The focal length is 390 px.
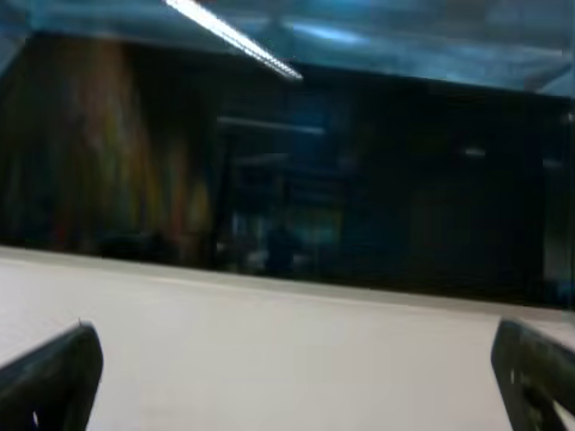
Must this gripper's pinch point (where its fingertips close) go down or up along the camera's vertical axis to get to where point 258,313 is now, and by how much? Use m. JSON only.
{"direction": "down", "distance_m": 0.132}

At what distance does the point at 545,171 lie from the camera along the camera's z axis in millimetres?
707

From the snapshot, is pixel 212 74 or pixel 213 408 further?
pixel 212 74

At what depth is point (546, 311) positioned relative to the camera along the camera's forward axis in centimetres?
68.1

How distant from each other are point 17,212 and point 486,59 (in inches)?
35.04

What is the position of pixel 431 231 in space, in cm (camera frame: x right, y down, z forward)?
(25.9, 2.9, 69.5)

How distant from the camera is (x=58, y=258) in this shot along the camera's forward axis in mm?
671

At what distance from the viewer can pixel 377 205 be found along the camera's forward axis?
2.288 feet

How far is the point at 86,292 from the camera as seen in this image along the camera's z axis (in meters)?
0.662

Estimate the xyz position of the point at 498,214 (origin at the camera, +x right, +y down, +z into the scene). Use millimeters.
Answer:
(384, -1, 699)

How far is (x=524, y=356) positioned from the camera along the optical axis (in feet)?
0.263

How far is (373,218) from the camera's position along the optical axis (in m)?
0.695

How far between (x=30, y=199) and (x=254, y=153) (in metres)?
0.410

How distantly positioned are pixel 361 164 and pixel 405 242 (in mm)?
160

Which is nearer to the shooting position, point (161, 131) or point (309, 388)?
point (309, 388)

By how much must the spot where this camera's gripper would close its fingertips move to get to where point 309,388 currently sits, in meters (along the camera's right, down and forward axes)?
(0.037, 0.258, 0.560)

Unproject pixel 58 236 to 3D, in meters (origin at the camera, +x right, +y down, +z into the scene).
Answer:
(-0.408, 0.037, 0.690)

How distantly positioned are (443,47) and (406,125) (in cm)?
15.5

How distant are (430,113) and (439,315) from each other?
36.5cm

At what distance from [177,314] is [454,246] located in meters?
0.500

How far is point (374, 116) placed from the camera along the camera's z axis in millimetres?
710

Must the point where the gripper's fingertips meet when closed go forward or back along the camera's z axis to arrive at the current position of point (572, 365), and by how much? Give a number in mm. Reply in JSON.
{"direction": "back", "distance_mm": 26}

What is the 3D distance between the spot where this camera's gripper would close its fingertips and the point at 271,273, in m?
0.595

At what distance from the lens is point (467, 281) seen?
688 mm

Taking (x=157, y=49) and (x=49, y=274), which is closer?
(x=49, y=274)
